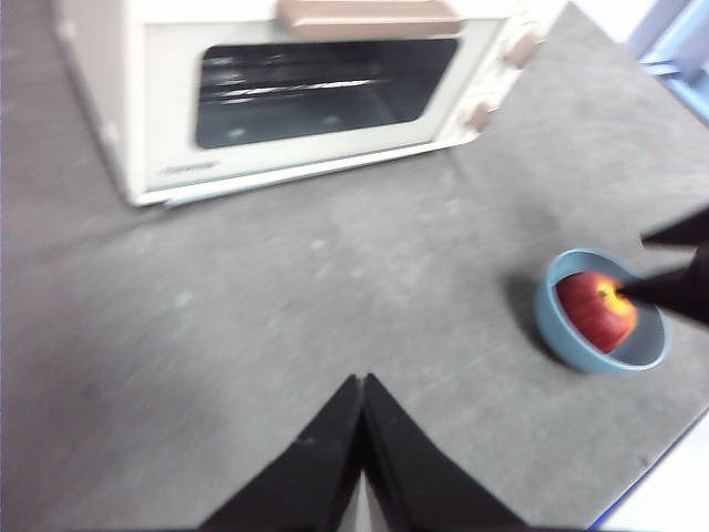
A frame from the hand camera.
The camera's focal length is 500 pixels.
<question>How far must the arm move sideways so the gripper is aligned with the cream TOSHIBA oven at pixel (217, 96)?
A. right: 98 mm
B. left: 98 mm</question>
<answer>B</answer>
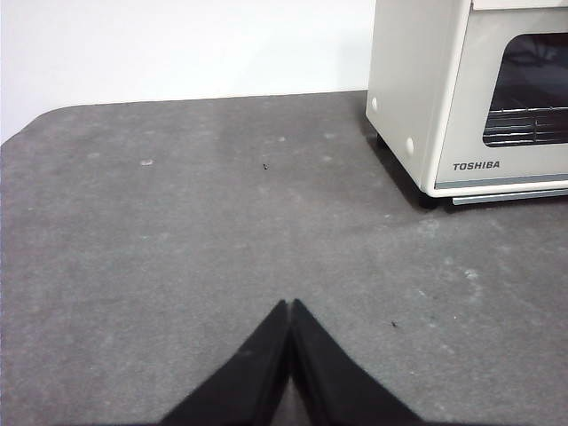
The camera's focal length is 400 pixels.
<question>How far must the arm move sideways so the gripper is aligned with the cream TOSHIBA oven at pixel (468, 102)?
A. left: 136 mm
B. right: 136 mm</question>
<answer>B</answer>
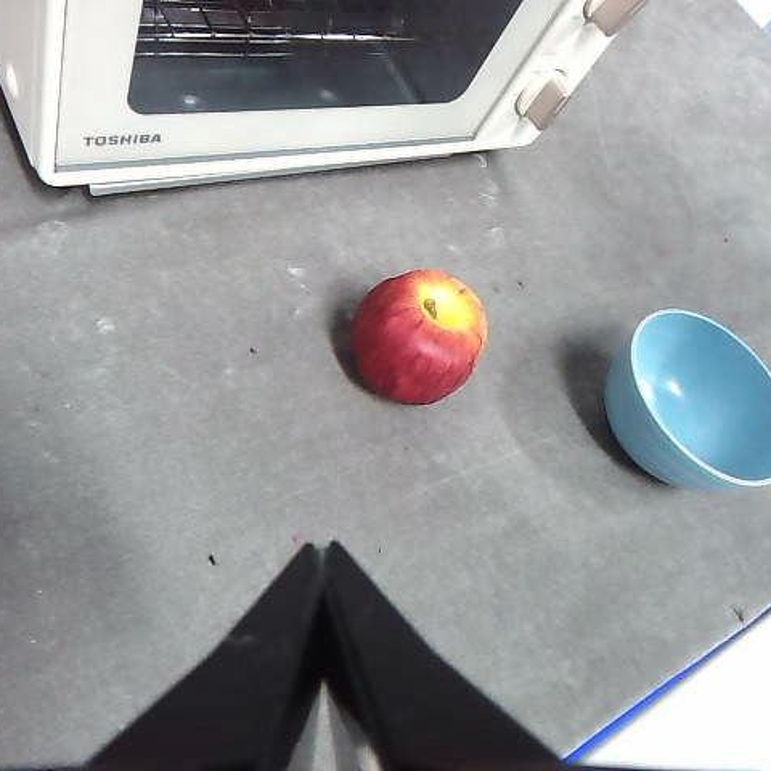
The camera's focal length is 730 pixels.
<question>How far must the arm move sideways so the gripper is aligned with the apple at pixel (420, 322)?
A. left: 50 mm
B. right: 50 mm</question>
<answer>B</answer>
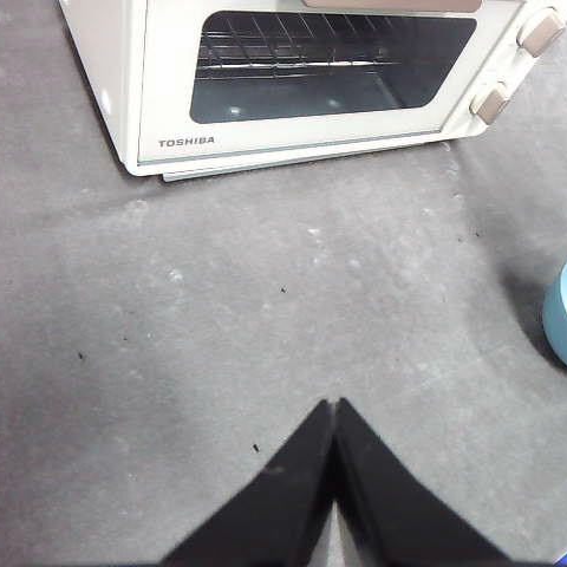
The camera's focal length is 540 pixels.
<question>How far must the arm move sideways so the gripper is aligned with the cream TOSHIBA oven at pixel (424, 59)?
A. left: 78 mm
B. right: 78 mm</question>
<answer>B</answer>
